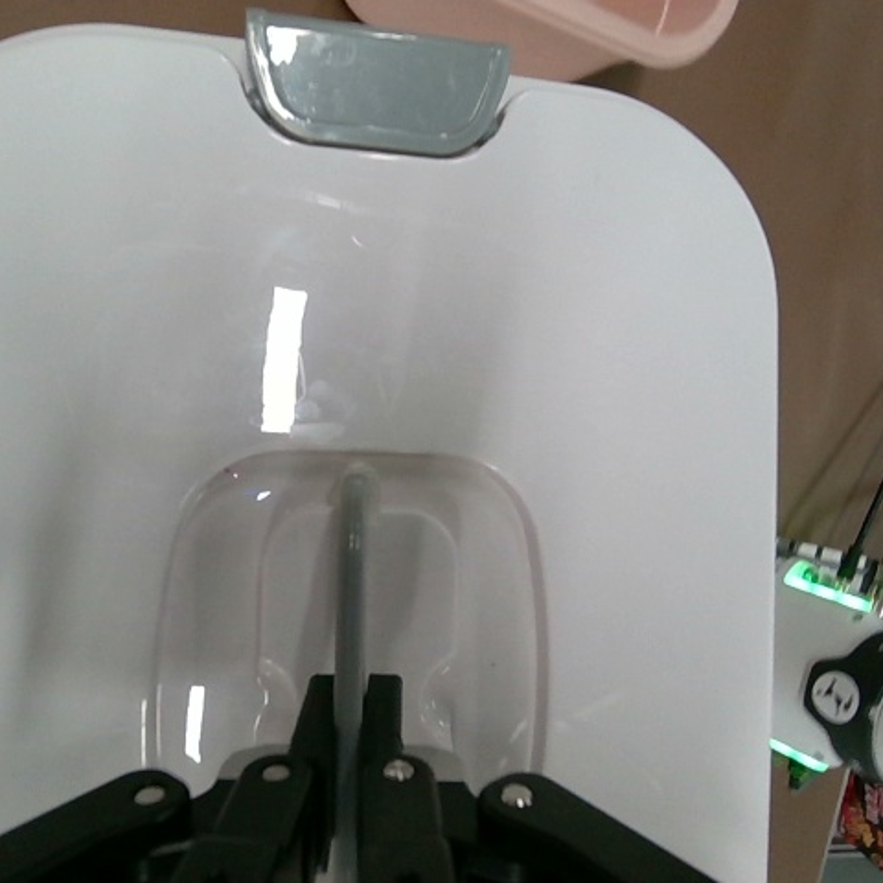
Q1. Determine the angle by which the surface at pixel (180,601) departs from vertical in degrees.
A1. 77

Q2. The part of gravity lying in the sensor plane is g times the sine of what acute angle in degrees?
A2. 29

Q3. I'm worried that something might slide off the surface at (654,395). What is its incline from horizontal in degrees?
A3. 33

